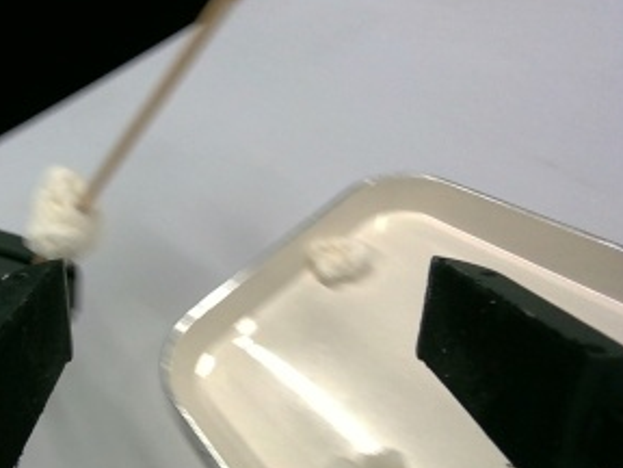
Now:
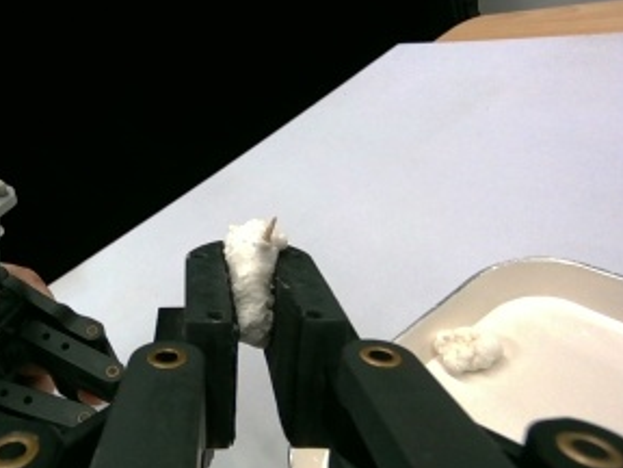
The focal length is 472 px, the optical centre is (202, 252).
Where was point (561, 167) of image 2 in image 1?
[431, 96]
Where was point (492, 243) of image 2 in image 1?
[366, 163]
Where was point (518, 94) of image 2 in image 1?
[399, 25]
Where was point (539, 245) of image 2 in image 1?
[408, 165]
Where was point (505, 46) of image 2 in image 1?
out of view
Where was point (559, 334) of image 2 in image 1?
[419, 245]
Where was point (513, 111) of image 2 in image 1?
[394, 41]
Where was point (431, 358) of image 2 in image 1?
[302, 267]
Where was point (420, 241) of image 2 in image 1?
[301, 159]
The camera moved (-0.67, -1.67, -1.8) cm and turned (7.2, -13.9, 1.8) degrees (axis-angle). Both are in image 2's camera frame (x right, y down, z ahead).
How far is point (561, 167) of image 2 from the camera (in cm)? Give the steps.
Same point in image 1: (431, 96)
Lens distortion: small
Corrected for the turn = (431, 96) rotated by (-7.2, 13.9, -1.8) degrees = (577, 130)
Parallax in y = 130 − 167 = -37 px
Pixels from centre = 130 − 252 = -122 px
Depth = (focal length × move down − pixels from centre × move ahead) ÷ parallax = (472 × (-1.67) − (-122) × (-1.8)) ÷ (-37) = (-788.24 − 219.6) ÷ (-37) = -1007.84 ÷ (-37) = 27.2 cm
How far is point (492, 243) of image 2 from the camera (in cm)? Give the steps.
Same point in image 1: (366, 163)
Lens distortion: small
Corrected for the turn = (366, 163) rotated by (-7.2, 13.9, -1.8) degrees = (502, 209)
Parallax in y = 209 − 243 = -34 px
Pixels from centre = 209 − 252 = -43 px
Depth = (focal length × move down − pixels from centre × move ahead) ÷ parallax = (472 × (-1.67) − (-43) × (-1.8)) ÷ (-34) = (-788.24 − 77.4) ÷ (-34) = -865.64 ÷ (-34) = 25.5 cm
